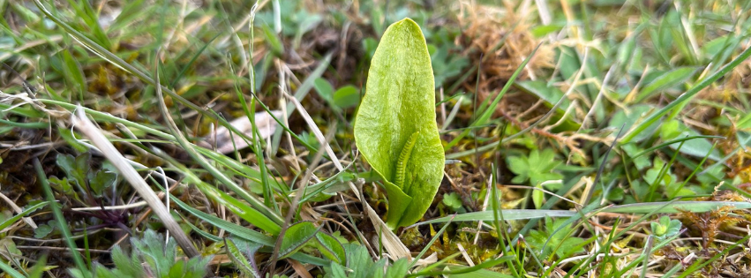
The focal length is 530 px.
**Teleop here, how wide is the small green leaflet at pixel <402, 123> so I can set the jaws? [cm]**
2.5 cm

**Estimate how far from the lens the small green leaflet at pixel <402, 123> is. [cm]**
16.9 cm

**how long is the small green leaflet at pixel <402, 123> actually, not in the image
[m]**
0.063 m

